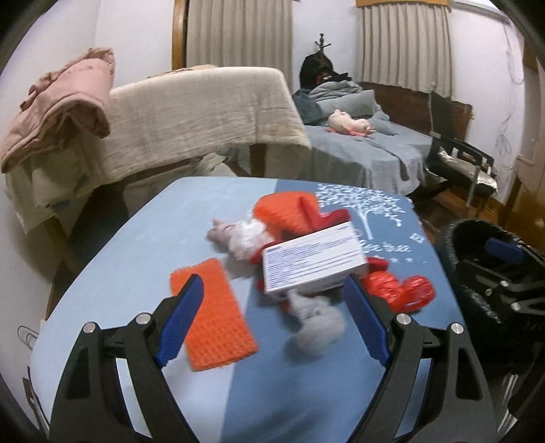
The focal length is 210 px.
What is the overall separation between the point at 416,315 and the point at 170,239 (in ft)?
1.19

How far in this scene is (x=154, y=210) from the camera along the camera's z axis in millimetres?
375

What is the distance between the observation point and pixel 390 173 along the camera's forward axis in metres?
0.93

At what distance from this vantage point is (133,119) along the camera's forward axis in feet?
1.40

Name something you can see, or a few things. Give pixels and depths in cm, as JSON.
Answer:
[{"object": "light blue tablecloth", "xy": [136, 259], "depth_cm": 26.4}, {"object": "white printed cardboard box", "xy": [313, 261], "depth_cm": 20.1}]

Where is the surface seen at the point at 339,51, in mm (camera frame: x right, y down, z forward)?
(1046, -2781, 2411)

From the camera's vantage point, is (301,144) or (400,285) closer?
(400,285)

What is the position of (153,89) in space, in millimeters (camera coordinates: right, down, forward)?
(-330, -367, 412)

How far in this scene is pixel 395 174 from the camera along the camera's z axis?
95.6 centimetres

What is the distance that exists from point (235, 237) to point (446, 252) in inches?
12.68

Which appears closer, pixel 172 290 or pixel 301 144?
pixel 172 290

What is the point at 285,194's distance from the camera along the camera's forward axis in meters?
0.36

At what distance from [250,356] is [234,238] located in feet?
0.41

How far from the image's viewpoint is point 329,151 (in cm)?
94.9

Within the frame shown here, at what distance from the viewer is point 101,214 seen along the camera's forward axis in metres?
1.20

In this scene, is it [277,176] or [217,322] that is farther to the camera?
[277,176]

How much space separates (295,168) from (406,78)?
8.522ft

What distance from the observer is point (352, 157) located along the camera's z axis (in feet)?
2.77
